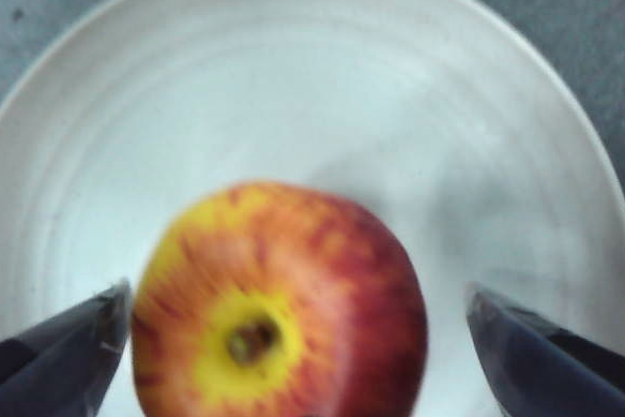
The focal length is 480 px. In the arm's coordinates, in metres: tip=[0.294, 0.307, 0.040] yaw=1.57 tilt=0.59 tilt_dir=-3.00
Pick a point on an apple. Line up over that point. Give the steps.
Apple: pixel (278, 317)
Spot straight below the gripper: (302, 295)
Error right in the image ~ -0.002 m
Error up in the image ~ -0.005 m
Image right, in the arm's axes = (cos(yaw), sin(yaw)) = (cos(1.57), sin(1.57)) = (0.001, 1.000)
Image up, in the arm's axes = (-sin(yaw), cos(yaw)) = (-1.000, 0.001)
Move = error right * image right + error up * image up = -0.002 * (0.001, 1.000) + (-0.005) * (-1.000, 0.001) = (0.005, -0.002) m
New position = tip + move = (0.294, 0.307) + (0.005, -0.002) = (0.299, 0.305) m
Length of the move = sqrt(0.005**2 + (-0.002)**2) = 0.005 m
Lined up before the move (within 0.02 m)? 0.005 < 0.02, so yes
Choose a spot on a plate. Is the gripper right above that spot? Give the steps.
Plate: pixel (326, 86)
Spot straight below the gripper: (302, 295)
Error right in the image ~ 0.006 m
Error up in the image ~ 0.073 m
Image right, in the arm's axes = (cos(yaw), sin(yaw)) = (cos(1.57), sin(1.57)) = (0.001, 1.000)
Image up, in the arm's axes = (-sin(yaw), cos(yaw)) = (-1.000, 0.001)
Move = error right * image right + error up * image up = 0.006 * (0.001, 1.000) + 0.073 * (-1.000, 0.001) = (-0.073, 0.006) m
New position = tip + move = (0.294, 0.307) + (-0.073, 0.006) = (0.221, 0.313) m
Length of the move = sqrt((-0.073)**2 + 0.006**2) = 0.073 m
Lined up (within 0.02 m)? 0.073 >= 0.02, so no
